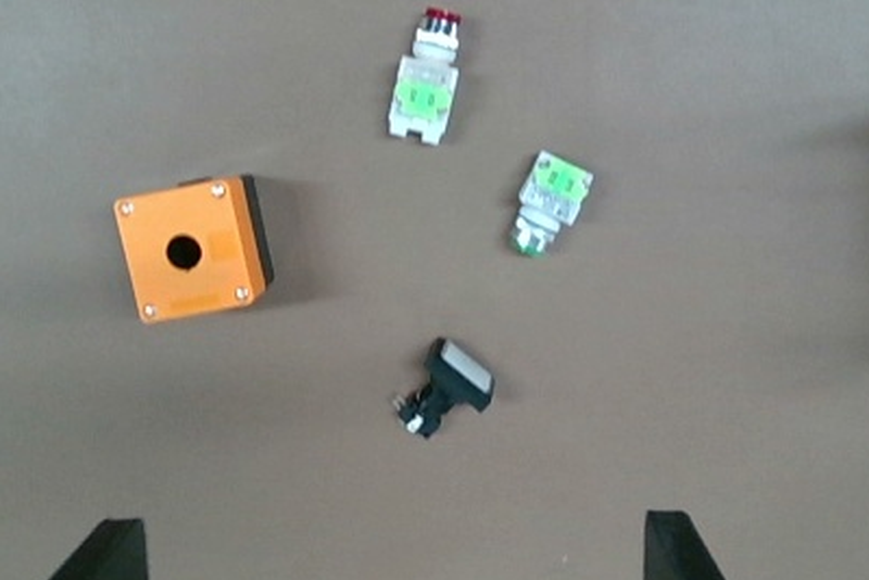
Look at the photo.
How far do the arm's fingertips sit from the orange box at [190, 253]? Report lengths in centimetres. Measured at the fingertips, my distance to the orange box at [190, 253] is 38.8 cm.
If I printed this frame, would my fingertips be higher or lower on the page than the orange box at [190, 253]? The fingertips are lower in the frame.
